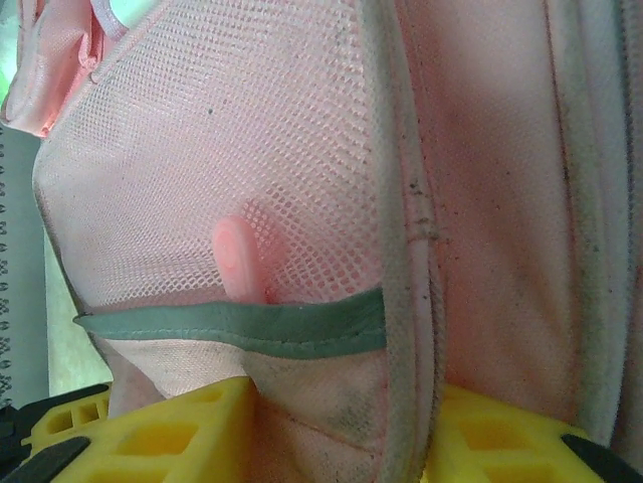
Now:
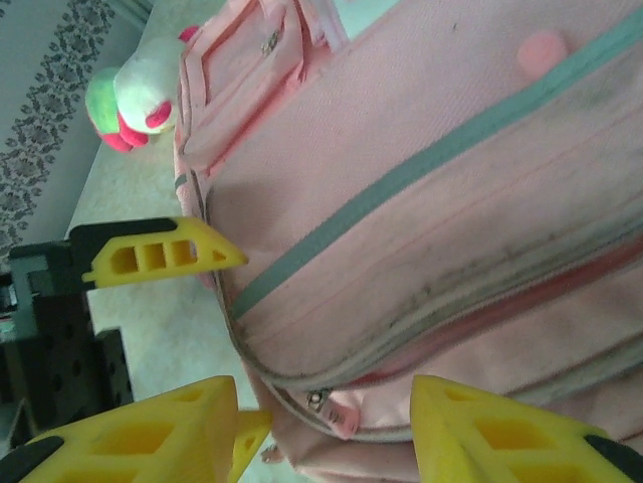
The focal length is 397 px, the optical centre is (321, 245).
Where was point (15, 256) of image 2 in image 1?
moved
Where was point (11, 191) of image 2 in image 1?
out of view
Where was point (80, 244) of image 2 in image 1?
moved
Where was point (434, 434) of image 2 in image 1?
on the gripper
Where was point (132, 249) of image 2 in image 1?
moved
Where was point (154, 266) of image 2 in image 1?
moved
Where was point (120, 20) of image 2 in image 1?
out of view
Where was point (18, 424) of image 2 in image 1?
out of view
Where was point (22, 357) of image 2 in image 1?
out of view
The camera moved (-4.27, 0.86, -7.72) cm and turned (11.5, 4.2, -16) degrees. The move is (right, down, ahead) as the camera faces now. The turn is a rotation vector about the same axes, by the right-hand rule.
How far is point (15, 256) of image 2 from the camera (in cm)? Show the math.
In image 1: it moved, so can't triangulate
Depth by eye: about 14.7 cm
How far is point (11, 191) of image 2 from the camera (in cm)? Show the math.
In image 1: out of view, so can't triangulate
Depth by eye: about 62.4 cm
